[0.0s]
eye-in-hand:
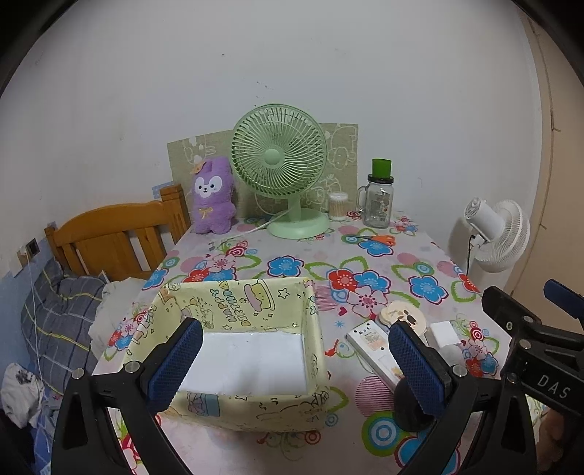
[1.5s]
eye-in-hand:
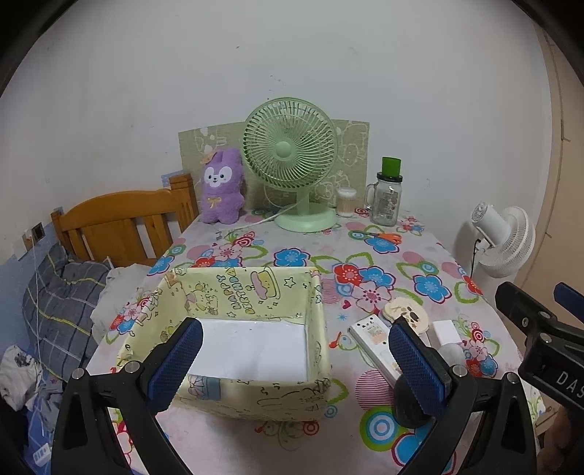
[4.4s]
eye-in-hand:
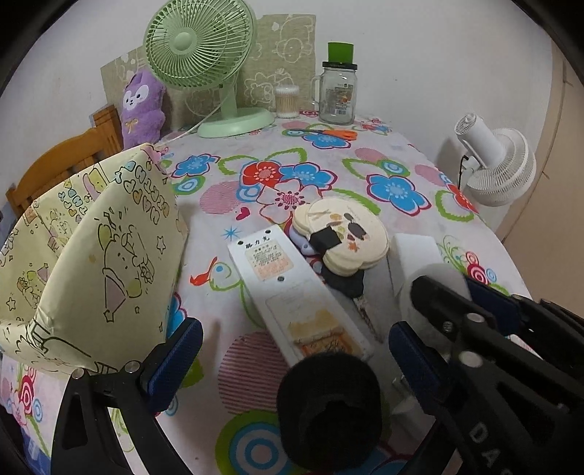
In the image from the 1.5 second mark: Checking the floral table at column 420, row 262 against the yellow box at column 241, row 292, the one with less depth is the yellow box.
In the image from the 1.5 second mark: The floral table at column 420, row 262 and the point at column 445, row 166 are forty-five centimetres apart.
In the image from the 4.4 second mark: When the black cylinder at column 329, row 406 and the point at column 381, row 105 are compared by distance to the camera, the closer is the black cylinder at column 329, row 406.
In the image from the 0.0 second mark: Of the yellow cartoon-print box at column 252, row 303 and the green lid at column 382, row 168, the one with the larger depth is the green lid.
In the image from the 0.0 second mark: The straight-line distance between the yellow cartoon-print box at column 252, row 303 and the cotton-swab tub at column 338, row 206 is forty-four centimetres.
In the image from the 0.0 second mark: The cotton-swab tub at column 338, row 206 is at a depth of sixty-three centimetres.
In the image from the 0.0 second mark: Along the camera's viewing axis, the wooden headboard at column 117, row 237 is sixty-nine centimetres out.
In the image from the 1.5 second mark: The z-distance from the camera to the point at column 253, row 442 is seventeen centimetres.
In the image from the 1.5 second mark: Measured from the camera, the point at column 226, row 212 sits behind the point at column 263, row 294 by thirty-two centimetres.
